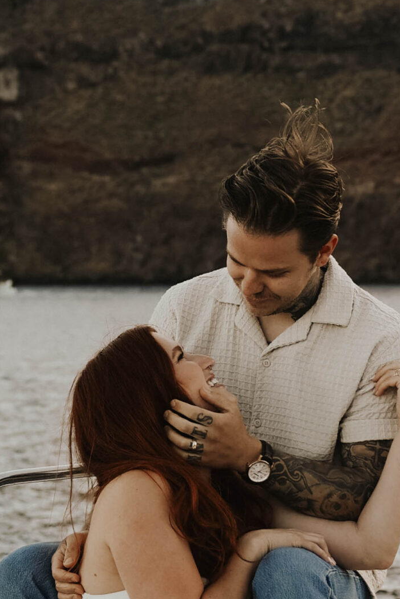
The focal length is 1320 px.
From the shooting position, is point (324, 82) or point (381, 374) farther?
point (324, 82)

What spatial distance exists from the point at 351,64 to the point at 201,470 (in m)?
74.8

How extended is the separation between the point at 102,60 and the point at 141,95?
11.8ft

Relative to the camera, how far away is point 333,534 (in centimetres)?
265

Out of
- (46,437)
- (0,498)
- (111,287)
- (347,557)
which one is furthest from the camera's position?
(111,287)

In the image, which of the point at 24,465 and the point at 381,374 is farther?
the point at 24,465

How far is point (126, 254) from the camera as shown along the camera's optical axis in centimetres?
6965

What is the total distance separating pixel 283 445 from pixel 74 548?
0.56 metres

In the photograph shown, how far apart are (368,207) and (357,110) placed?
800 centimetres

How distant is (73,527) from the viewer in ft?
8.68

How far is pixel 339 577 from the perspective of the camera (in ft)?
8.55

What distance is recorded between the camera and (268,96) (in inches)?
2963

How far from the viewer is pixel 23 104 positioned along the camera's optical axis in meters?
75.6

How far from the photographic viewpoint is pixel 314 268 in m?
2.86

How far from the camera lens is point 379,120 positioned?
70.6 m

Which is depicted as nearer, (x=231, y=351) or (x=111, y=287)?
(x=231, y=351)

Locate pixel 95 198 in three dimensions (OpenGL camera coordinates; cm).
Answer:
(-565, 549, -7106)

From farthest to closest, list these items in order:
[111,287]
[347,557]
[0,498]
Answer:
[111,287], [0,498], [347,557]

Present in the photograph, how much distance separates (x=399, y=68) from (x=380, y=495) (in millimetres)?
73495

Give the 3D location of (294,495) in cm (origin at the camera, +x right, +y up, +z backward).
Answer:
(19, -39, -270)

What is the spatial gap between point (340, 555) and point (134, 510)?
1.70 ft

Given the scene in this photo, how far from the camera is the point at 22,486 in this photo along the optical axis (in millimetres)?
17579

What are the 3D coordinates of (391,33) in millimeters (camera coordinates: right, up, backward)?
(11087, 15377, -74769)
